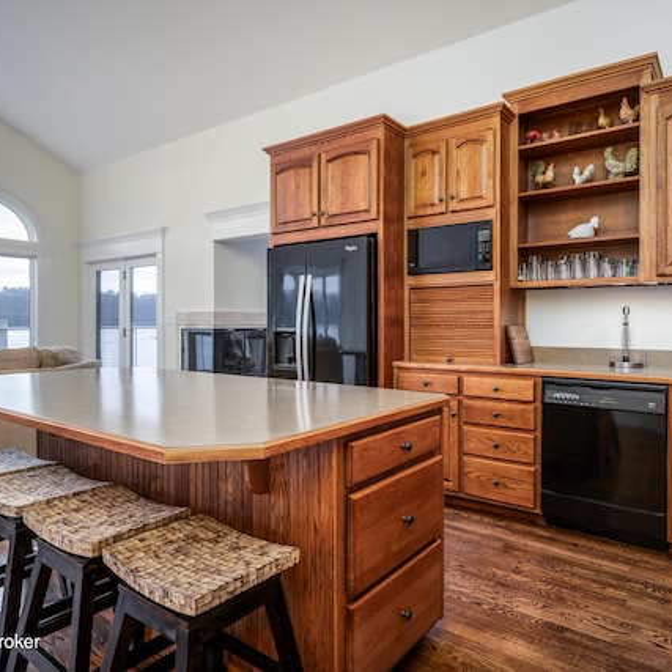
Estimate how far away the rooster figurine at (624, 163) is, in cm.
298.1
